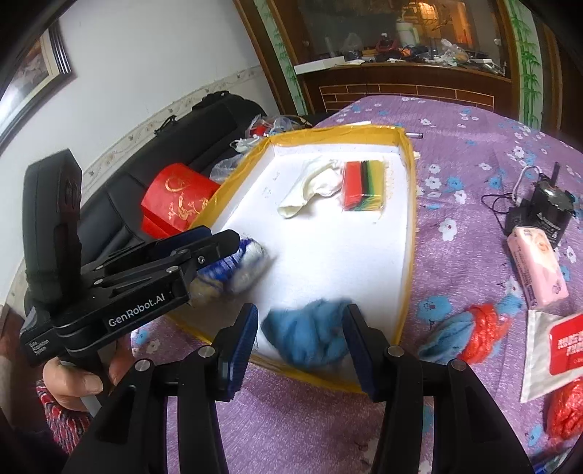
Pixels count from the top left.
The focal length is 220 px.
Between the surface at (155, 316) and the surface at (204, 250), what's closest to the camera?
Answer:
the surface at (155, 316)
What's the distance from my viewpoint to the blue cloth at (306, 339)?
Answer:
123 millimeters
How far do you reckon the blue cloth at (306, 339) is from the surface at (211, 213)?
Answer:
208 millimeters
For this image, determine the depth of the surface at (211, 213).
Answer:
266 millimeters
whether the surface at (433, 294) is farther from the viewer than the surface at (155, 220)
Return a boolean.
Answer:
false
the camera and the surface at (231, 419) more than 70 millimeters apart? Return a boolean.
Answer:
true
How far away from the viewer does the surface at (365, 306) sit?
Answer:
168 millimeters
what's the real distance the surface at (433, 294) to the surface at (365, 306)
Answer:
58 millimeters
